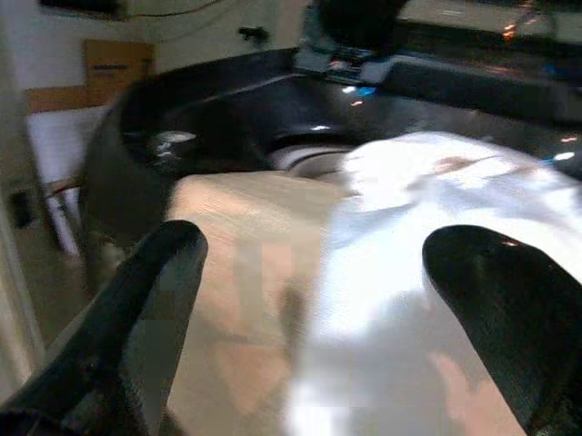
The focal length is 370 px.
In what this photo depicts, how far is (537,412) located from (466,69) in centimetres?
52.7

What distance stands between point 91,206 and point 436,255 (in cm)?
26.2

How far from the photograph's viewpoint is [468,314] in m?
0.09

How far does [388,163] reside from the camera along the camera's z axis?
0.751 feet

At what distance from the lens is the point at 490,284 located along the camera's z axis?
3.09 inches

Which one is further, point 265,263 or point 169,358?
point 265,263

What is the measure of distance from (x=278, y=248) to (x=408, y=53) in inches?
17.31

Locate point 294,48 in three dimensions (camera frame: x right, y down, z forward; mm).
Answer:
(5, -238, 533)

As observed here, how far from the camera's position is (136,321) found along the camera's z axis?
6.3 cm

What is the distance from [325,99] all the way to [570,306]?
541 mm

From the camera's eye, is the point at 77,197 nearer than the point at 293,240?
No

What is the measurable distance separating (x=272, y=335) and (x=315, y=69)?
44.8 cm

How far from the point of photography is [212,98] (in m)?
0.36

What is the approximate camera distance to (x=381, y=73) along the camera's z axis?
54.1 cm

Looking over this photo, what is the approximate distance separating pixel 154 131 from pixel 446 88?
41.9 cm

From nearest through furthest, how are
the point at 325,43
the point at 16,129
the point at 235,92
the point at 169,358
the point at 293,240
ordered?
the point at 169,358
the point at 293,240
the point at 16,129
the point at 235,92
the point at 325,43

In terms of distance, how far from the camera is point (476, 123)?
1.709 ft

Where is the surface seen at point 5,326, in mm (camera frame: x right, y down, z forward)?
(-256, 103, 329)

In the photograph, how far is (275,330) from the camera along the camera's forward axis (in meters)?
0.21

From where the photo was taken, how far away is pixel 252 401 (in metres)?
0.23

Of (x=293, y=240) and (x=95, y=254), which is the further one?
(x=95, y=254)

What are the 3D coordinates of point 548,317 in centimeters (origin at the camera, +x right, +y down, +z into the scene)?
(4.6, 1.9, 6.5)

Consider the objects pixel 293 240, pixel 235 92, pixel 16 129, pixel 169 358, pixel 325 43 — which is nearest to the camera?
pixel 169 358
